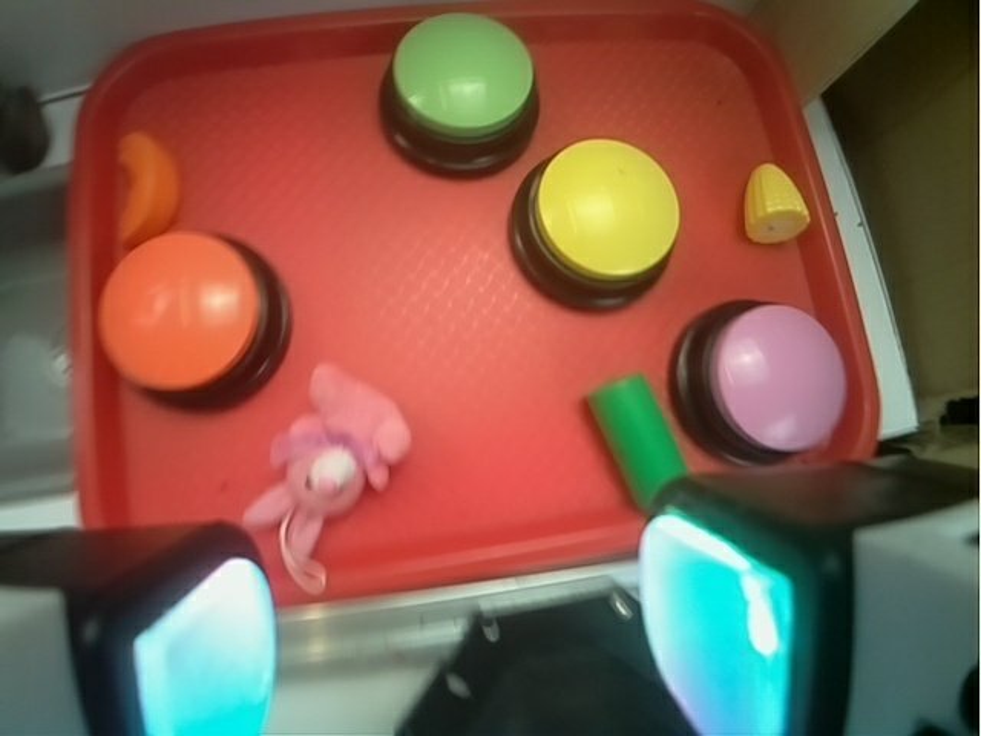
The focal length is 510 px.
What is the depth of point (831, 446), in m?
0.28
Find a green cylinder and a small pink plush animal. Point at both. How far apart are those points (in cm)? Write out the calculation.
Green cylinder: at (624, 407), depth ≈ 24.4 cm
Small pink plush animal: at (334, 448), depth ≈ 22.2 cm
Difference across the image ≈ 13.5 cm
Depth difference = 24.4 − 22.2 = 2.2 cm
Straight-line distance = √(difference across the image² + depth difference²) = √(13.5² + 2.2²) = 13.7 cm
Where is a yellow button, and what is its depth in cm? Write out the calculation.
Pixel: (607, 200)
Edge pixels: (535, 210), (678, 210)
Span in the image = 678 − 535 = 143 px
Real span ≈ 7.3 cm
Depth = focal length × real span ÷ span in the image = 510 × 7.3 ÷ 143 = 26.0 cm
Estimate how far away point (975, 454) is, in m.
0.28
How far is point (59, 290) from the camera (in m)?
0.27
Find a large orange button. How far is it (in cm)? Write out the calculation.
Pixel: (181, 302)
Edge pixels: (98, 312), (258, 312)
Span in the image = 258 − 98 = 160 px
Real span ≈ 7.2 cm
Depth = focal length × real span ÷ span in the image = 510 × 7.2 ÷ 160 = 22.9 cm
